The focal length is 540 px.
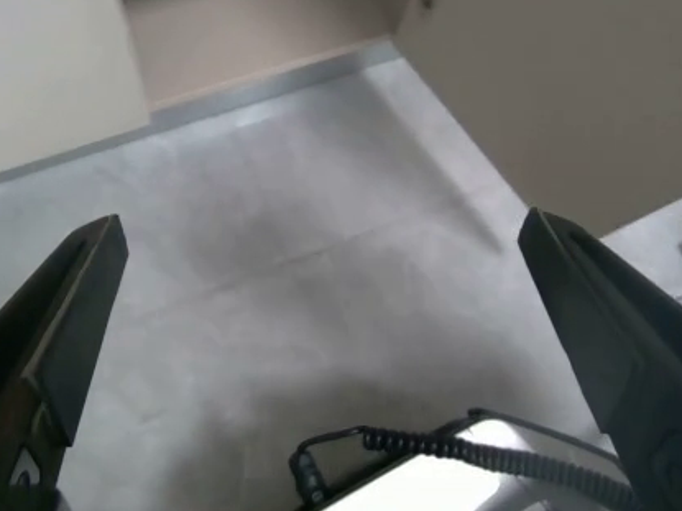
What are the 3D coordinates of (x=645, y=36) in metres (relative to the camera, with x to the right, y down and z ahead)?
(0.267, -0.194, 0.501)

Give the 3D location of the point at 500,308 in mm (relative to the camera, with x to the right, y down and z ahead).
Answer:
(230, 77, 812)

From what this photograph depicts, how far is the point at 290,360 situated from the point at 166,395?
16.4 centimetres

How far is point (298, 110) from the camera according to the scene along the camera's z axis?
82.2cm

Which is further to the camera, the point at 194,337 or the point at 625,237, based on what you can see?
the point at 625,237

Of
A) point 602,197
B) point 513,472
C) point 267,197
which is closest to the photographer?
point 513,472

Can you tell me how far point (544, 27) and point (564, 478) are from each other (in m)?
0.437

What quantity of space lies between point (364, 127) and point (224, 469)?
0.531 meters

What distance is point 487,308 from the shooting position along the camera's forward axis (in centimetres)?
80.7

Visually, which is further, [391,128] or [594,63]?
[391,128]

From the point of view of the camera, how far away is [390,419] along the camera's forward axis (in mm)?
723

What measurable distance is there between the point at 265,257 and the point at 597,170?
1.363 ft

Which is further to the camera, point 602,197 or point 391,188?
point 391,188

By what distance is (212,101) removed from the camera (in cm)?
72.9

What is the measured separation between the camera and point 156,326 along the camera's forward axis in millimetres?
680

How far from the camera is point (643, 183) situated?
573 mm

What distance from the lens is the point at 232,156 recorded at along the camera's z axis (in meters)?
0.772

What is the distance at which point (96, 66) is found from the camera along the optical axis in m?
0.558

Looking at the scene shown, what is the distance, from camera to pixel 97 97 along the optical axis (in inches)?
23.62

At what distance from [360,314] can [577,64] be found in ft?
1.297

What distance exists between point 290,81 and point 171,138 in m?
0.195

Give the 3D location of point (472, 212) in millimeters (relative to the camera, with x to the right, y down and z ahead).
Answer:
(198, -65, 846)

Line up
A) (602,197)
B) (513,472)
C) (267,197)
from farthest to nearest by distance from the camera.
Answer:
(267,197) > (602,197) > (513,472)
